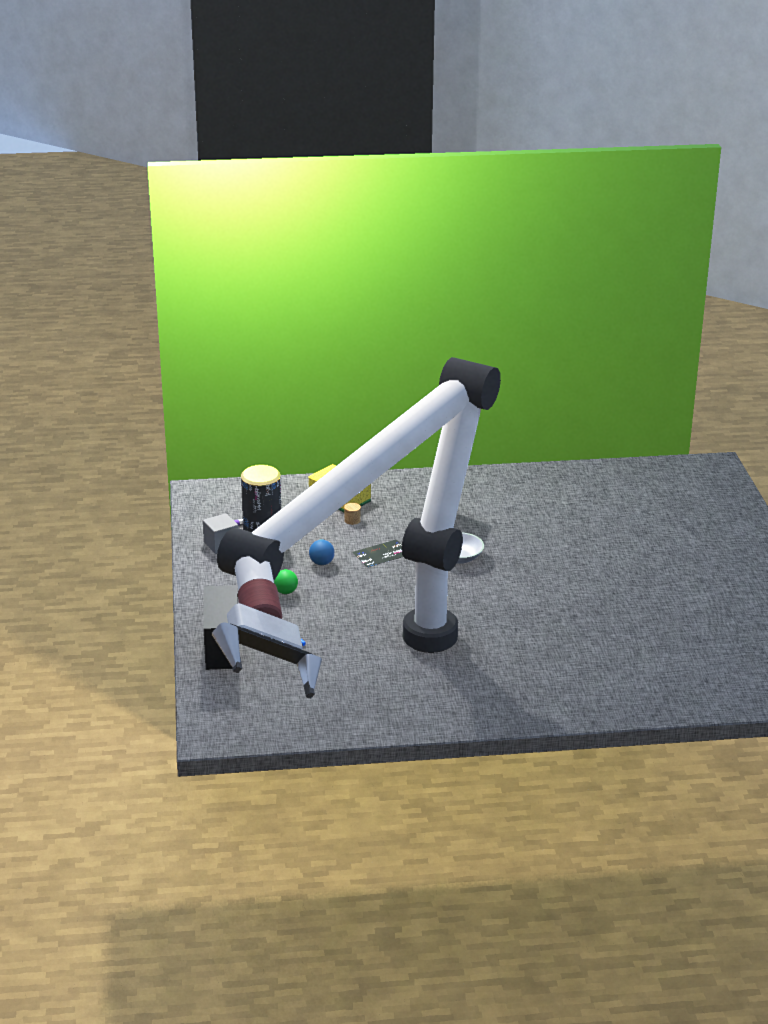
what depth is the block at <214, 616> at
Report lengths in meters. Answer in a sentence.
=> The block at <214, 616> lies at roughly 2.67 m from the camera.
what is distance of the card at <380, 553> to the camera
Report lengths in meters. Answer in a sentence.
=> The picture puts the card at <380, 553> at a depth of 2.97 m.
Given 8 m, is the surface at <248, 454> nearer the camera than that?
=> Yes
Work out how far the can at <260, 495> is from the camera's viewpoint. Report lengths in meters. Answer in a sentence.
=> From the lens, the can at <260, 495> is about 2.94 m away.
